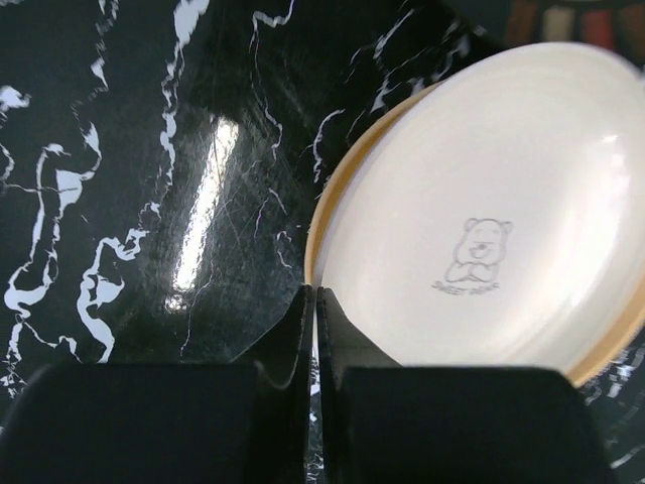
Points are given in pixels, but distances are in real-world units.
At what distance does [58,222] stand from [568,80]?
0.259 m

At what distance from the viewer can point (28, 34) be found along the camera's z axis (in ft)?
0.611

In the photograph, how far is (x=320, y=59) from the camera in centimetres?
19.7

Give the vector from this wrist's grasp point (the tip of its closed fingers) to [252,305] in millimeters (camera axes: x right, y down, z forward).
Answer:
(-41, 16, 87)

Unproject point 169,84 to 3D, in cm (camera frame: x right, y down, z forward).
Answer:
(-7.8, -8.1, 19.6)

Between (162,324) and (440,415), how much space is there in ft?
0.769

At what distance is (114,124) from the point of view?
20.1 cm

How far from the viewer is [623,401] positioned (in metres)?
0.277

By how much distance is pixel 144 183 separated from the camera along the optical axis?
0.211 m

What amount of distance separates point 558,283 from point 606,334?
0.042 m

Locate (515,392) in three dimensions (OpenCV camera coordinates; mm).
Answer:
(16, 12, 33)

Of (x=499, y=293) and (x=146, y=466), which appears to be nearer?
(x=146, y=466)

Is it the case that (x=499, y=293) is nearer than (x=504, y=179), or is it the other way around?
(x=504, y=179)

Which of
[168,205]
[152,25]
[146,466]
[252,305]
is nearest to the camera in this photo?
[146,466]

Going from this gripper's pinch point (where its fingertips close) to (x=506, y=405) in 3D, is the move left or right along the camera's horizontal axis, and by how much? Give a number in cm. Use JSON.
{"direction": "right", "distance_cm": 1.7}

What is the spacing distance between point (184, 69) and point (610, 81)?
19.2 centimetres

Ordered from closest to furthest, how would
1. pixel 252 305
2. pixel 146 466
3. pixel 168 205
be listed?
1. pixel 146 466
2. pixel 168 205
3. pixel 252 305

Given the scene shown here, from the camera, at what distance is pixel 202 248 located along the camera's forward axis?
0.224m

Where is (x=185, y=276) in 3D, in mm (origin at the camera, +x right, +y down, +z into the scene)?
(-80, 18, 229)

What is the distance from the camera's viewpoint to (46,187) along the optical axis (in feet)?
0.683

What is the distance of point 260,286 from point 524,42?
18.2cm

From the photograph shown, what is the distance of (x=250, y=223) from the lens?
8.71 inches

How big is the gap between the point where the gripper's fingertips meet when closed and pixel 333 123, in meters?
0.102

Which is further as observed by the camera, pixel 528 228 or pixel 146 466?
pixel 528 228

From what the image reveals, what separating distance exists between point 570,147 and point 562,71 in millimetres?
41

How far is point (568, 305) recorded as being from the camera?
223 mm

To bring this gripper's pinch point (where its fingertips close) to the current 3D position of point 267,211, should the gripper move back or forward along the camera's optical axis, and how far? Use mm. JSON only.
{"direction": "forward", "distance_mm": 70}
